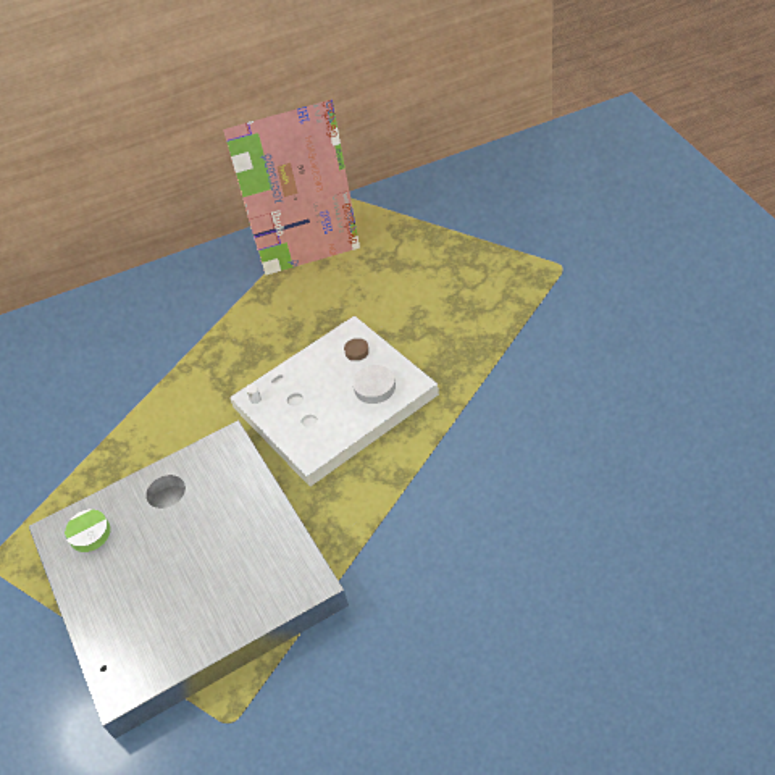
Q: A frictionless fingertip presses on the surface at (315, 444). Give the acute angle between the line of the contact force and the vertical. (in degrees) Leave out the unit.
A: 0
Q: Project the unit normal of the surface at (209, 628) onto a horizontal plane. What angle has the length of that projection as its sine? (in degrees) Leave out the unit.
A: 0
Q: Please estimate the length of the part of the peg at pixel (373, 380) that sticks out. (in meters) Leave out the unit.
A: 0.01
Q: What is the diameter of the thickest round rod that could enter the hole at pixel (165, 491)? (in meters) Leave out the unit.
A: 0.03
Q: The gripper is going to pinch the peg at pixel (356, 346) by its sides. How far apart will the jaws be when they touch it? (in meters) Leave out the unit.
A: 0.02
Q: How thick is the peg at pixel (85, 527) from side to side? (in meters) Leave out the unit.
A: 0.04
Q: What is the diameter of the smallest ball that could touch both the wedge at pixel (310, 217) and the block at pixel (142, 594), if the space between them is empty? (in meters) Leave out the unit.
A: 0.22
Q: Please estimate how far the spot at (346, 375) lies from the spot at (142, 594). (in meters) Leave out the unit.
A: 0.27
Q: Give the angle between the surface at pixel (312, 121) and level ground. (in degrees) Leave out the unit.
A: 90
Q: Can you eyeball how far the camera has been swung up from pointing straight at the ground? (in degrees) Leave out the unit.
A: 41
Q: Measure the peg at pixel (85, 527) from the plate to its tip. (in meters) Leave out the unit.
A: 0.01
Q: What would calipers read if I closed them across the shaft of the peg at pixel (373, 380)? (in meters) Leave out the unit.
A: 0.04
